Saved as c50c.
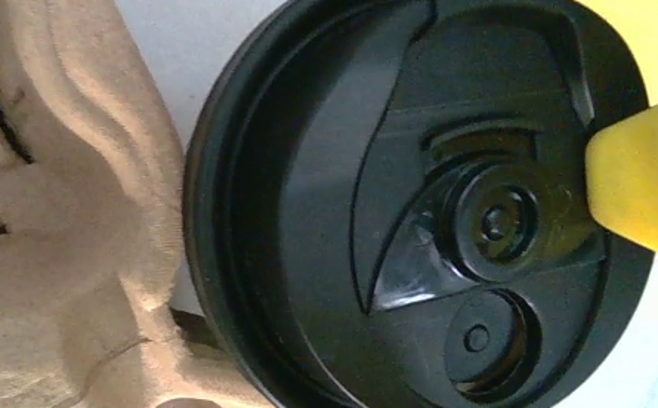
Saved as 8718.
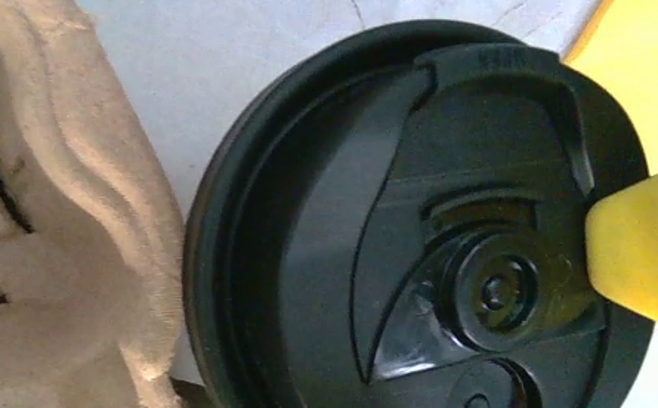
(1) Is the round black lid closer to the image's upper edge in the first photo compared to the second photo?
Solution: yes
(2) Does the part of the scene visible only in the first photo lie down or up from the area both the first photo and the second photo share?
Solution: down
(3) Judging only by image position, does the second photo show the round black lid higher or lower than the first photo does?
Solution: lower
